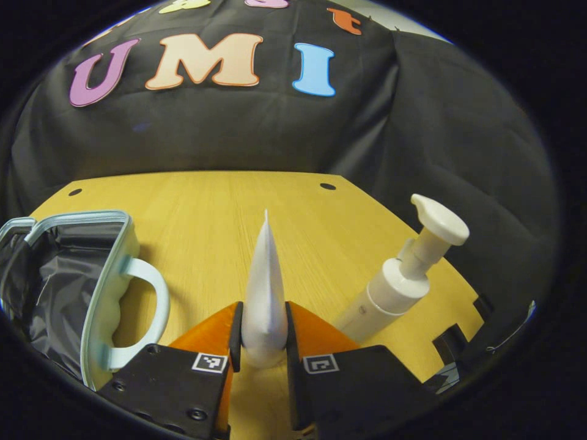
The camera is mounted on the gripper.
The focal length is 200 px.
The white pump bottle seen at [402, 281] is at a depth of 0.12m.
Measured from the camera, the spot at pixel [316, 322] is 0.11m away.
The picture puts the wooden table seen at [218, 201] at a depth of 0.44m.
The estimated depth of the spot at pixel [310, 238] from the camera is 0.38m.
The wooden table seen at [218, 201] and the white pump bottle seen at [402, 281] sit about 0.42m from each other.
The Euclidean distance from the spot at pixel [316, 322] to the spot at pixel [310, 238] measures 0.27m.
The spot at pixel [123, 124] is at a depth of 0.38m.
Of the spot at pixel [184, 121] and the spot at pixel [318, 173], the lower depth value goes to the spot at pixel [184, 121].
